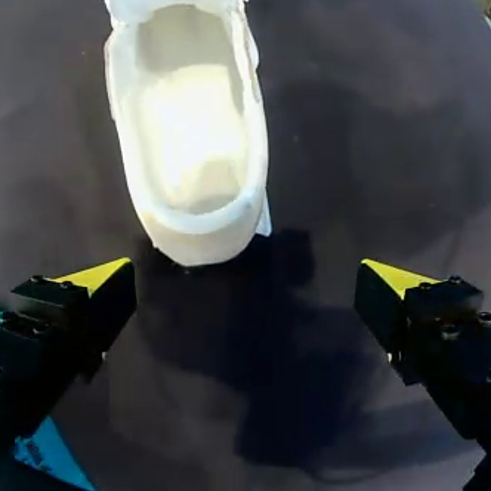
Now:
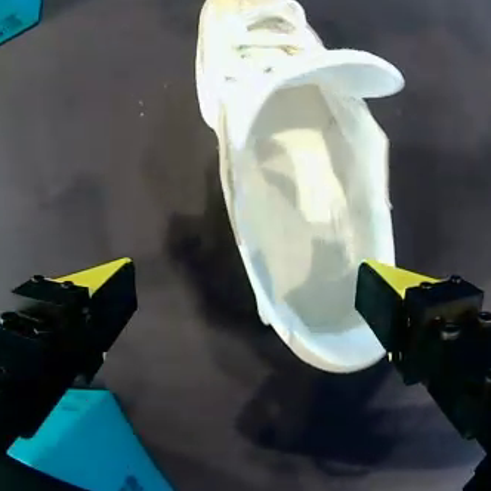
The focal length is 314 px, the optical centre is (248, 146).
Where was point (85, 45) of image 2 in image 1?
[52, 1]
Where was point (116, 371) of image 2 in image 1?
hidden
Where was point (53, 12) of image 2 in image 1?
out of view
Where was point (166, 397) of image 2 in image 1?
hidden
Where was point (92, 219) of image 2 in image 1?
[25, 140]
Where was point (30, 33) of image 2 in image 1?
out of view
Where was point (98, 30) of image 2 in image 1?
out of view
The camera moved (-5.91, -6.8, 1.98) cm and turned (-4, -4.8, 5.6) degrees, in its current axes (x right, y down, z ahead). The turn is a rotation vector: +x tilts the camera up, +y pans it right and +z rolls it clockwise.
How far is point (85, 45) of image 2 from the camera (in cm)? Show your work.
Same point in image 1: (52, 1)
Lens distortion: too large to triangulate
Depth ≈ 28.3 cm
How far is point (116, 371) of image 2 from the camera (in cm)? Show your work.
Same point in image 1: hidden, so can't triangulate
Depth ≈ 21.6 cm
